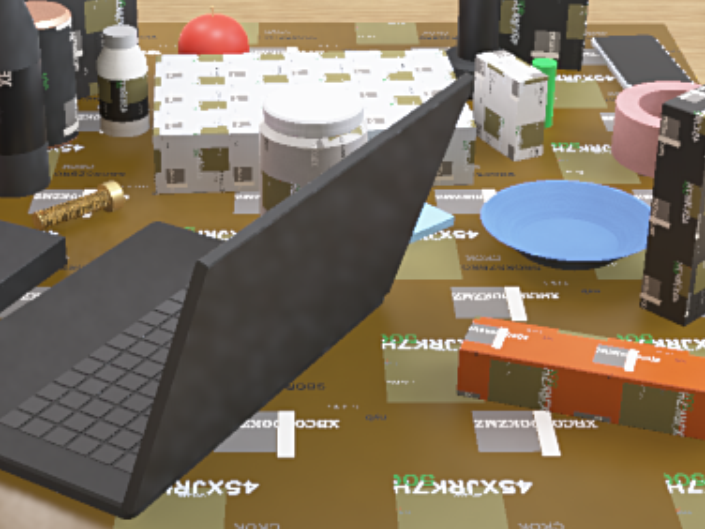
the depth at the plate near (569, 224) (m)? Return JSON.
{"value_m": 1.31}
the depth at the bottle near (4, 72) (m)? Return JSON.
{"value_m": 1.30}
the depth at the point at (19, 257) (m)? Return JSON.
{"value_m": 1.20}
the depth at the point at (126, 74) (m)? Return JSON.
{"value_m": 1.44}
